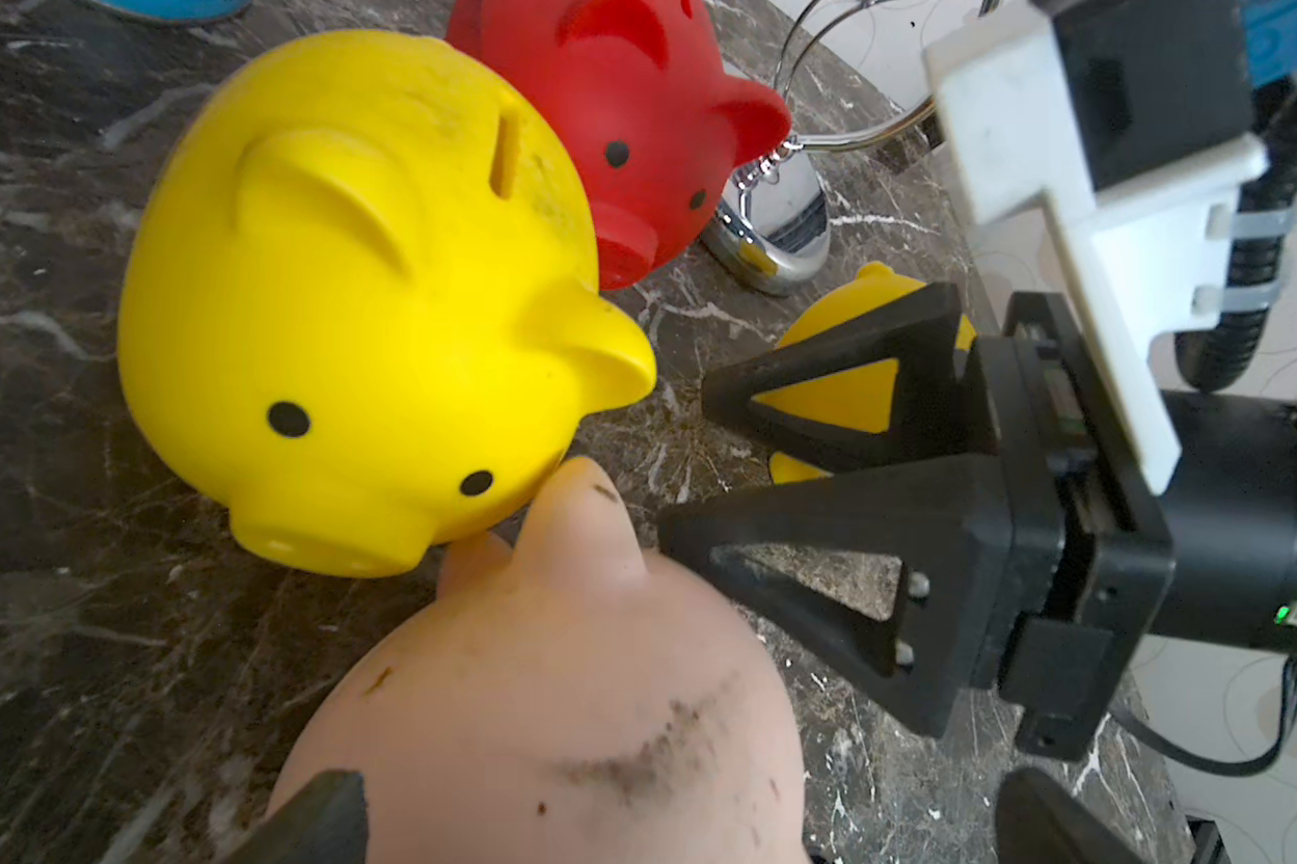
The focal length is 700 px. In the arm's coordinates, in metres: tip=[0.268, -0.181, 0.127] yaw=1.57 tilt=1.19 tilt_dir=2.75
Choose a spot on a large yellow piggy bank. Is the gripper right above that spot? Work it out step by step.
Large yellow piggy bank: at (376, 344)
Where the gripper would land: (583, 818)
Gap right in the picture ≈ -0.045 m
Gap up in the picture ≈ 0.067 m
Picture right, in the arm's axes = (cos(yaw), sin(yaw)) = (cos(1.57), sin(1.57)) = (0.001, 1.000)
Picture up, in the arm's axes = (-sin(yaw), cos(yaw)) = (-1.000, 0.001)
Move = gap right × picture right + gap up × picture up = -0.045 × (0.001, 1.000) + 0.067 × (-1.000, 0.001) = (-0.067, -0.045) m
Goal = tip + move = (0.268, -0.181) + (-0.067, -0.045) = (0.201, -0.226) m
Distance to move = √((-0.067)² + (-0.045)²) = 0.081 m
Lined up (within 0.02 m)? 0.081 ≥ 0.02, so no
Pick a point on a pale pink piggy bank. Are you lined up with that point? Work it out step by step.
Pale pink piggy bank: at (563, 724)
Where the gripper would land: (583, 818)
Gap right in the picture ≈ -0.002 m
Gap up in the picture ≈ 0.013 m
Picture right, in the arm's axes = (cos(yaw), sin(yaw)) = (cos(1.57), sin(1.57)) = (0.001, 1.000)
Picture up, in the arm's axes = (-sin(yaw), cos(yaw)) = (-1.000, 0.001)
Move = gap right × picture right + gap up × picture up = -0.002 × (0.001, 1.000) + 0.013 × (-1.000, 0.001) = (-0.013, -0.002) m
Goal = tip + move = (0.268, -0.181) + (-0.013, -0.002) = (0.255, -0.183) m
Distance to move = √((-0.013)² + (-0.002)²) = 0.013 m
Lined up (within 0.02 m)? 0.013 < 0.02, so yes
